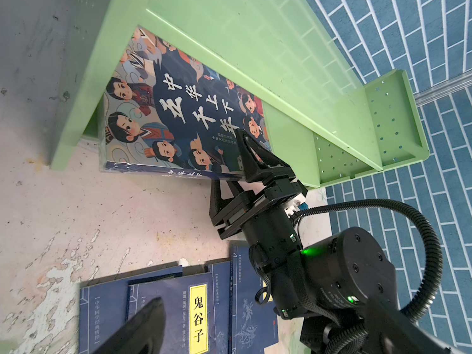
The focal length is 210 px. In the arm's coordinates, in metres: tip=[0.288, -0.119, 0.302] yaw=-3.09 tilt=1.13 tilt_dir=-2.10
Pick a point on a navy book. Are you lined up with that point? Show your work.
Navy book: at (103, 299)
Spot straight below the gripper: (89, 290)
Gap right in the picture: about 0.017 m
Gap up in the picture: about -0.011 m
Picture right, in the arm's axes = (cos(yaw), sin(yaw)) = (cos(-3.09), sin(-3.09)) = (-0.999, -0.052)
Picture up, in the arm's axes = (-sin(yaw), cos(yaw)) = (0.052, -0.999)
Move = gap right * picture right + gap up * picture up = 0.017 * (-0.999, -0.052) + (-0.011) * (0.052, -0.999) = (-0.018, 0.010) m
New position = tip + move = (0.288, -0.119) + (-0.018, 0.010) = (0.270, -0.109) m
Distance to move = sqrt((-0.018)^2 + 0.010^2) = 0.021 m
Lined up (within 0.02 m)? 0.021 >= 0.02, so no
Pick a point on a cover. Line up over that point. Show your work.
Cover: at (175, 110)
Spot straight below the gripper: (89, 290)
Gap right in the picture: about 0.002 m
Gap up in the picture: about 0.176 m
Picture right, in the arm's axes = (cos(yaw), sin(yaw)) = (cos(-3.09), sin(-3.09)) = (-0.999, -0.052)
Picture up, in the arm's axes = (-sin(yaw), cos(yaw)) = (0.052, -0.999)
Move = gap right * picture right + gap up * picture up = 0.002 * (-0.999, -0.052) + 0.176 * (0.052, -0.999) = (0.007, -0.176) m
New position = tip + move = (0.288, -0.119) + (0.007, -0.176) = (0.295, -0.295) m
Distance to move = sqrt(0.007^2 + (-0.176)^2) = 0.176 m
Lined up to begin with (within 0.02 m)? 0.176 >= 0.02, so no
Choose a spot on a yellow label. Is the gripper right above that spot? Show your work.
Yellow label: at (198, 291)
Spot straight below the gripper: (89, 290)
Gap right in the picture: about 0.147 m
Gap up in the picture: about -0.008 m
Picture right, in the arm's axes = (cos(yaw), sin(yaw)) = (cos(-3.09), sin(-3.09)) = (-0.999, -0.052)
Picture up, in the arm's axes = (-sin(yaw), cos(yaw)) = (0.052, -0.999)
Move = gap right * picture right + gap up * picture up = 0.147 * (-0.999, -0.052) + (-0.008) * (0.052, -0.999) = (-0.147, 0.000) m
New position = tip + move = (0.288, -0.119) + (-0.147, 0.000) = (0.141, -0.119) m
Distance to move = sqrt((-0.147)^2 + 0.000^2) = 0.147 m
Lined up (within 0.02 m)? 0.147 >= 0.02, so no
